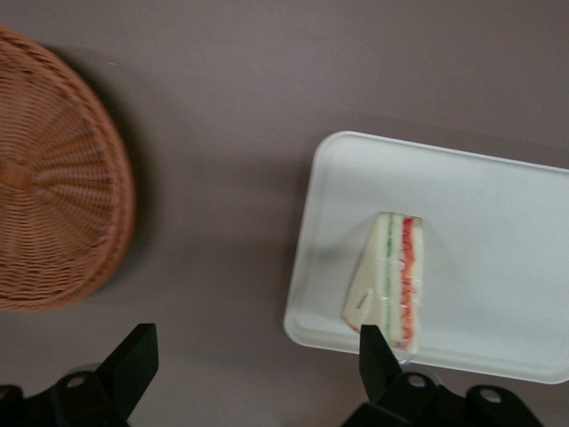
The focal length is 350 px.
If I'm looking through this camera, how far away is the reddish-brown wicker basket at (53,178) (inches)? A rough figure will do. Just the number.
15
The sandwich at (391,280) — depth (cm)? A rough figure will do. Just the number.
34
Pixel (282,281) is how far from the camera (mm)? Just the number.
420
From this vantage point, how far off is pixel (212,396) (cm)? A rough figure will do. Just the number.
48
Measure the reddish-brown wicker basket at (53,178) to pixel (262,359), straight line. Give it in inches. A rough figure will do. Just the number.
13
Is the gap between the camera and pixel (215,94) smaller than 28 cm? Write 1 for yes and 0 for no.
0
